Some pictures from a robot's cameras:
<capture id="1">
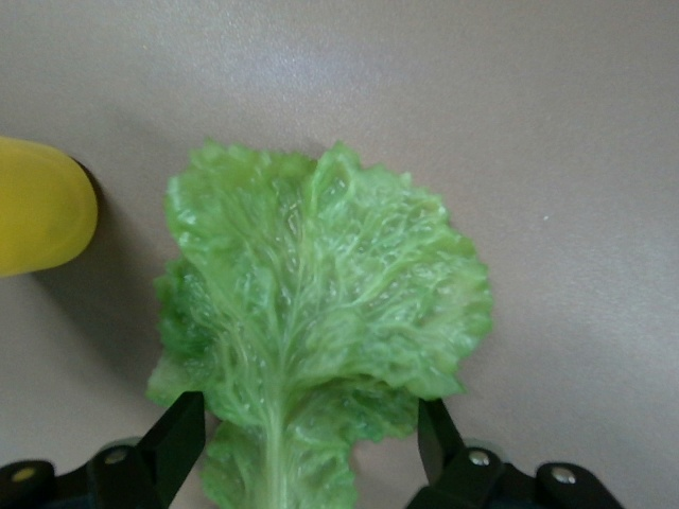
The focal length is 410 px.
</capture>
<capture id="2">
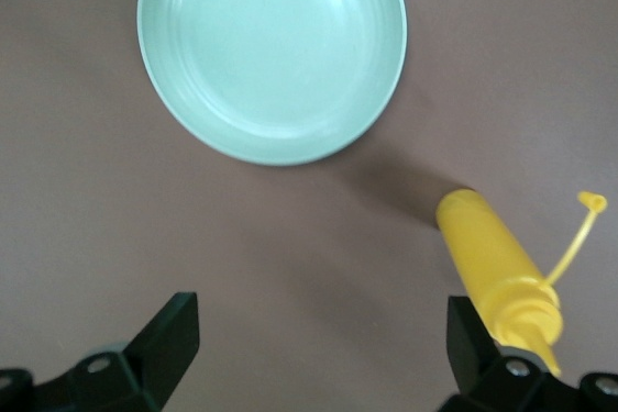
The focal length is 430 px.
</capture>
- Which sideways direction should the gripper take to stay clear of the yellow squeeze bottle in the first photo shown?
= right
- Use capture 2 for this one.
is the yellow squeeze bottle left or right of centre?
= right
